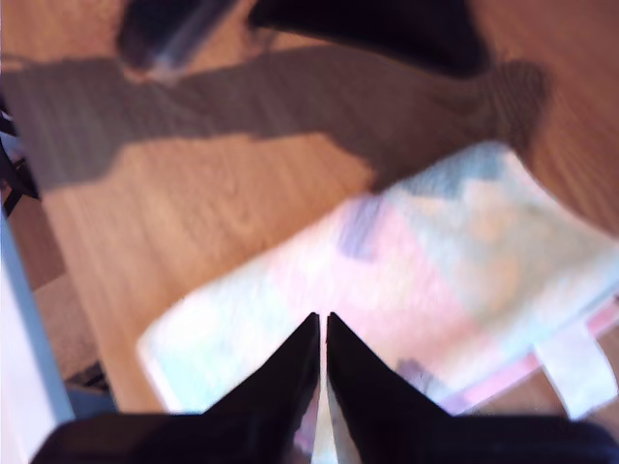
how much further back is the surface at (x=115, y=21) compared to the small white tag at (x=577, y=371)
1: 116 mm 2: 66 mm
1
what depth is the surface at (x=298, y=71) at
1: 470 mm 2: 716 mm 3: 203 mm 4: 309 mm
4
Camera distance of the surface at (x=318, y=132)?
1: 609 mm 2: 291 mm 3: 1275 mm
2
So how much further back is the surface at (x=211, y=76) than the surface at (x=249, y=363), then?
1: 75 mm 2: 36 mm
1
